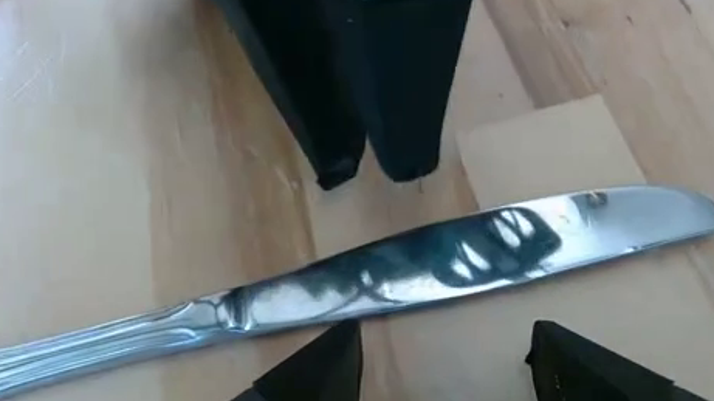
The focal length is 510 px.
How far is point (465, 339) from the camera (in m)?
0.125
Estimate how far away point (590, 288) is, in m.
0.126
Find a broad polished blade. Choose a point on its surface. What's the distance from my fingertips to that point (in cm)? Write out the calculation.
Where the fingertips would meet: at (455, 347), depth ≈ 10.9 cm
Broad polished blade: at (493, 250), depth ≈ 12.2 cm
Ahead = object depth − fingertip depth = 12.2 − 10.9 = 1.3 cm
Right of the fingertips ≈ 1.0 cm
Down from the fingertips ≈ -2.1 cm
Distance = √(ahead² + right² + down²) = √(1.3² + 1.0² + (-2.1)²) = 2.7 cm
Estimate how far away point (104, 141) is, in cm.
15.7
